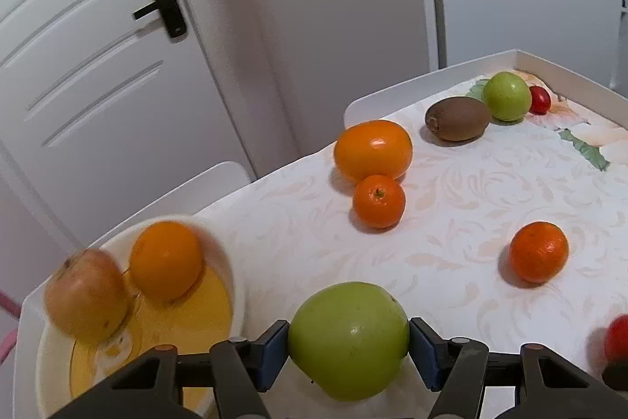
[request] Versus the small orange at (540, 246), is the large green apple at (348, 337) further right or further left in the image?
[reply] Left
[request] Direction in the image for moving the small orange at (540, 246) to the large green apple? Answer up or down.
[reply] Down
[request] Is the large green apple less wide than 6.8 cm? (yes/no)
[reply] Yes
